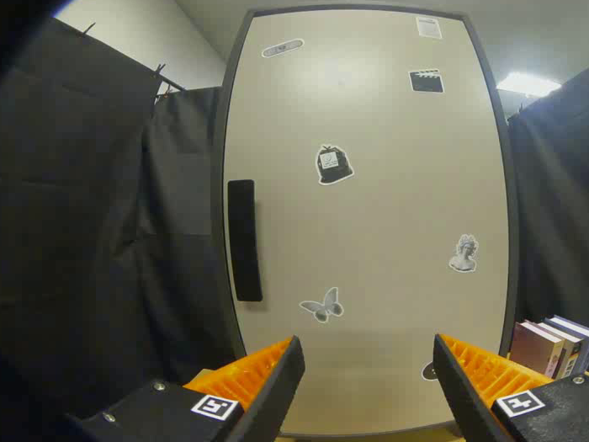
Operator: How far does the camera sit from point x=364, y=29 (centimetres)? Leave out the unit.
Robot: 30.1
Operator: Point x=471, y=82 — depth (centimetres)? Leave out the unit.
Robot: 27.2
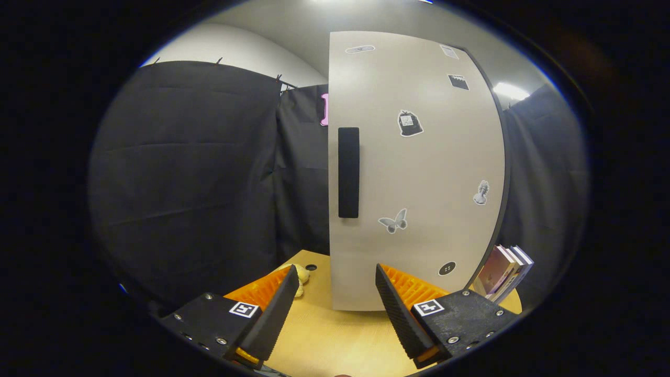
Operator: How far does the camera sit from point x=275, y=231 (centimetres)? Leave out the unit.
Robot: 104.0
Operator: Point x=209, y=223 — depth (centimetres)? Leave out the unit.
Robot: 66.7
